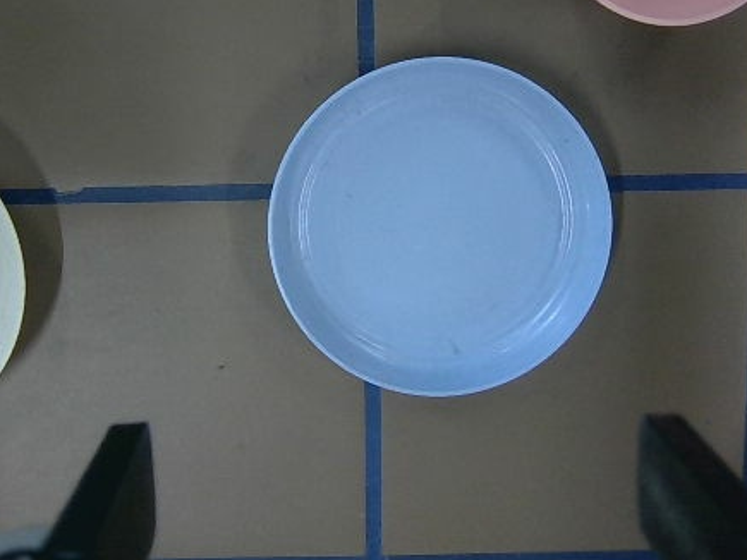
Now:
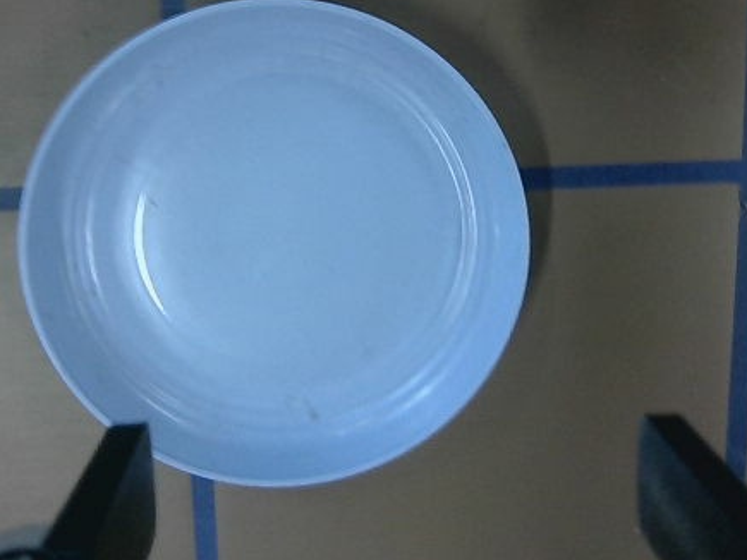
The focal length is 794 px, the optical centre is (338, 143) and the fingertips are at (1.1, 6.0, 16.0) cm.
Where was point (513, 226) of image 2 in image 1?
[600, 216]
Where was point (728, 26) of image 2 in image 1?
[743, 81]
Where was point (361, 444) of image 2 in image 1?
[490, 369]
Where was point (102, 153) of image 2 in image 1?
[319, 162]
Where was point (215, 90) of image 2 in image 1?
[396, 119]
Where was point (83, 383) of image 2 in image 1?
[304, 320]
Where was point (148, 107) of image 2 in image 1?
[352, 130]
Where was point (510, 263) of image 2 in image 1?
[597, 243]
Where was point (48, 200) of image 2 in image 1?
[285, 193]
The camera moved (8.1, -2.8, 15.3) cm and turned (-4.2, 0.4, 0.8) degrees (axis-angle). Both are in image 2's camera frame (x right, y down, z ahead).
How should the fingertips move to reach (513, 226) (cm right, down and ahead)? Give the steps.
In image 1: (600, 216)
Lens distortion: small
With the camera's turn undone = (600, 216) rotated by (4.2, -0.4, -0.8) degrees = (593, 154)
Parallax in x = 593 - 513 = 80 px
Pixels from centre = 593 - 338 = 255 px
Depth = (focal length × move right - pixels from centre × move ahead) / parallax = (794 × 8.1 - 255 × 15.3) / 80 = (6431.4 - 3901.5) / 80 = 2529.9 / 80 = 31.6 cm
Right of the camera = (x - centre x) × depth / focal length = (513 - 338) × 31.6 / 794 = 7.0 cm
Down from the camera = (y - centre y) × depth / focal length = (226 - 143) × 31.6 / 794 = 3.3 cm
From the fingertips = (right, down, depth) - fingertips = (7.0, 3.3, 31.6) - (1.1, 6.0, 16.0) = (5.9, -2.7, 15.6) cm
Would the fingertips close on that exact spot? no
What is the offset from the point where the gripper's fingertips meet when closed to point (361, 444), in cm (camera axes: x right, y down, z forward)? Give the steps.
In image 1: (490, 369)
Lens distortion: small
With the camera's turn undone = (490, 369) rotated by (4.2, -0.4, -0.8) degrees = (484, 305)
Parallax in y = 305 - 444 = -139 px
Pixels from centre = 305 - 143 = 162 px
Depth = (focal length × move down - pixels from centre × move ahead) / parallax = (794 × (-2.8) - 162 × 15.3) / (-139) = (-2223.2 - 2478.6) / (-139) = -4701.8 / (-139) = 33.8 cm
Right of the camera = (x - centre x) × depth / focal length = (361 - 338) × 33.8 / 794 = 1.0 cm
Down from the camera = (y - centre y) × depth / focal length = (444 - 143) × 33.8 / 794 = 12.8 cm
From the fingertips = (right, down, depth) - fingertips = (1.0, 12.8, 33.8) - (1.1, 6.0, 16.0) = (-0.1, 6.8, 17.8) cm
Would the fingertips close on that exact spot? no
